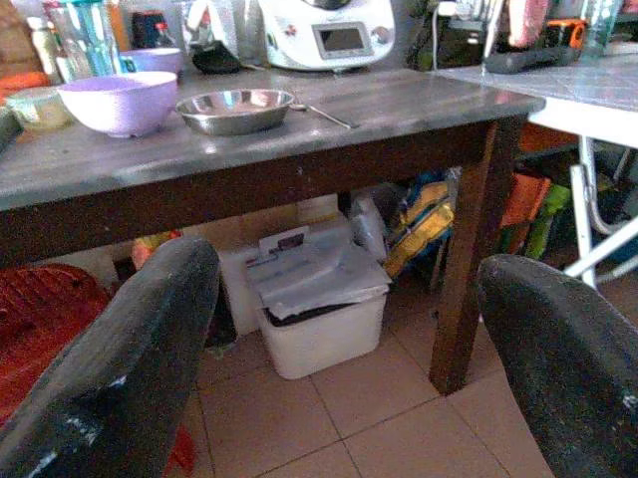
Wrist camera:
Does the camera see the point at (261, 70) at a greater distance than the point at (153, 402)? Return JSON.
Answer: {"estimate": true}
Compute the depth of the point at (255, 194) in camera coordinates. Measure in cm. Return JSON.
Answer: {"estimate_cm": 50.4}
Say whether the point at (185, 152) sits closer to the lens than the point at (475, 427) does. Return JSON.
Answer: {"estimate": true}
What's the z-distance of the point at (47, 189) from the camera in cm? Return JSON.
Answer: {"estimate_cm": 40.2}
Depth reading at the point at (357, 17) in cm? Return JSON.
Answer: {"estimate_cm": 88.1}
